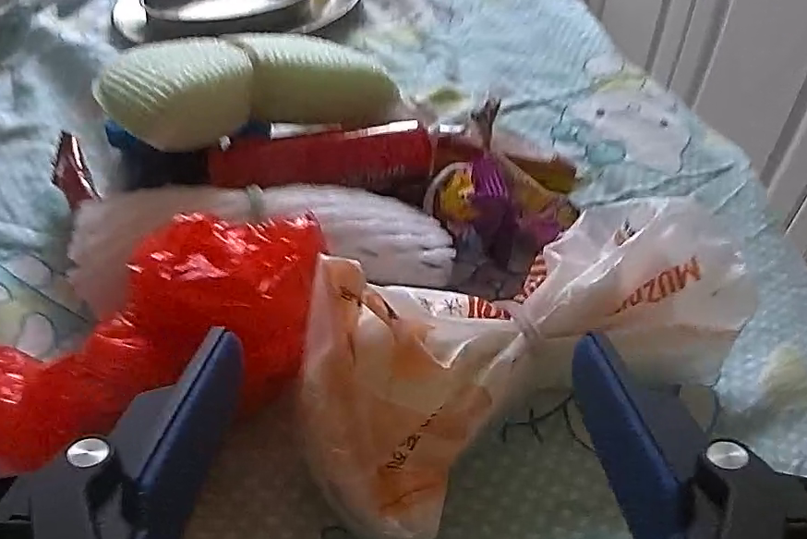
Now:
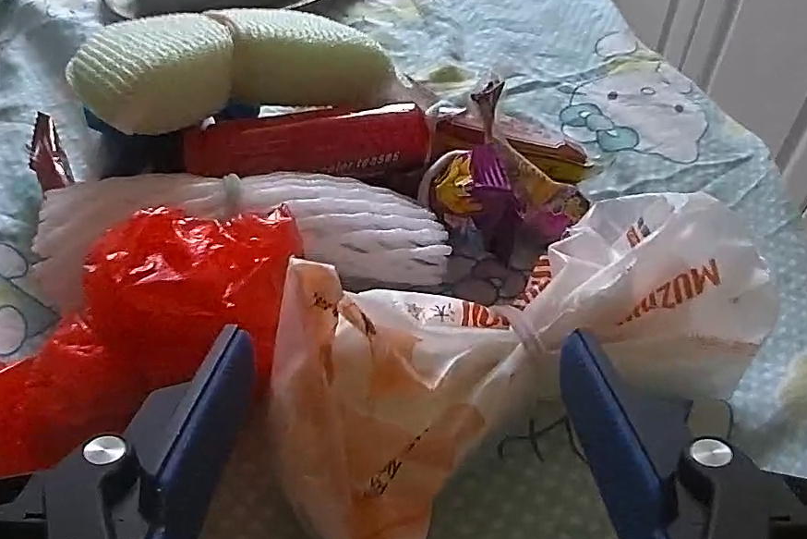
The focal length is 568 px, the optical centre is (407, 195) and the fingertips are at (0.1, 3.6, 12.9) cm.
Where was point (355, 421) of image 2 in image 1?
[375, 402]
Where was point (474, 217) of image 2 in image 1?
[474, 224]
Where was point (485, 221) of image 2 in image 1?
[484, 228]
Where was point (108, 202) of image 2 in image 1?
[141, 212]
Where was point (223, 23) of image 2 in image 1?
[242, 48]
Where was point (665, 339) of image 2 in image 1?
[650, 329]
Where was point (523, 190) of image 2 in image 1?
[518, 199]
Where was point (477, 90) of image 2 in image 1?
[476, 108]
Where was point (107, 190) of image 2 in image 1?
[139, 201]
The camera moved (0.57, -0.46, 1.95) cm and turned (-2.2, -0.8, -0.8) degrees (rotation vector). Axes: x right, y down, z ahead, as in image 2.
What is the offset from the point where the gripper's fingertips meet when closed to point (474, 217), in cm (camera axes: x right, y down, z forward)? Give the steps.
In image 1: (474, 224)
Lens distortion: small
Without the rotation = (474, 224) rotated by (2.2, 0.8, 0.8) degrees = (482, 203)
Shift in y = 203 - 217 = -14 px
Pixels from centre = 203 - 195 = 8 px
Depth = (focal length * move down - pixels from centre * move ahead) / shift = (568 * (-0.46) - 8 * 1.95) / (-14) = (-261.28 - 15.6) / (-14) = -276.88 / (-14) = 19.8 cm
Right of the camera = (x - centre x) * depth / focal length = (474 - 407) * 19.8 / 568 = 2.3 cm
Down from the camera = (y - centre y) * depth / focal length = (217 - 195) * 19.8 / 568 = 0.8 cm
Offset = (right, down, depth) - fingertips = (2.3, 0.8, 19.8) - (0.1, 3.6, 12.9) = (2.2, -2.8, 6.9) cm
Between the fingers? no
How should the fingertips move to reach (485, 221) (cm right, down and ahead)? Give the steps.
In image 1: (484, 228)
Lens distortion: small
Without the rotation = (484, 228) rotated by (2.2, 0.8, 0.8) degrees = (492, 207)
Shift in y = 207 - 221 = -14 px
Pixels from centre = 207 - 195 = 12 px
Depth = (focal length * move down - pixels from centre * move ahead) / shift = (568 * (-0.46) - 12 * 1.95) / (-14) = (-261.28 - 23.4) / (-14) = -284.68 / (-14) = 20.3 cm
Right of the camera = (x - centre x) * depth / focal length = (485 - 407) * 20.3 / 568 = 2.8 cm
Down from the camera = (y - centre y) * depth / focal length = (221 - 195) * 20.3 / 568 = 0.9 cm
Offset = (right, down, depth) - fingertips = (2.8, 0.9, 20.3) - (0.1, 3.6, 12.9) = (2.7, -2.7, 7.4) cm
Between the fingers? no
